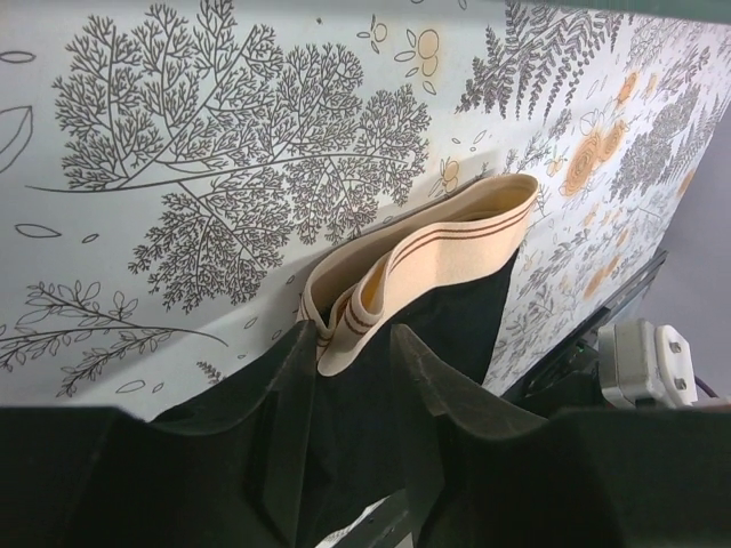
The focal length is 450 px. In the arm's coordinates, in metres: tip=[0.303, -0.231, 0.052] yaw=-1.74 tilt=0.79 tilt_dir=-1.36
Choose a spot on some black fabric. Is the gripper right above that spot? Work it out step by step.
Black fabric: at (354, 457)
Where the gripper would land: (304, 297)
Offset right in the image ≈ 0.021 m
Offset up in the image ≈ -0.116 m
Image right, in the arm's axes = (cos(yaw), sin(yaw)) = (cos(-1.74), sin(-1.74)) = (-0.168, -0.986)
Image up, in the arm's axes = (-sin(yaw), cos(yaw)) = (0.986, -0.168)
Move = offset right × image right + offset up × image up = 0.021 × (-0.168, -0.986) + (-0.116) × (0.986, -0.168) = (-0.118, -0.001) m
Target = tip + move = (0.303, -0.231) + (-0.118, -0.001) = (0.185, -0.232) m
Length of the move = √((-0.118)² + (-0.001)²) = 0.118 m
Lined up (within 0.02 m)? 0.118 ≥ 0.02, so no
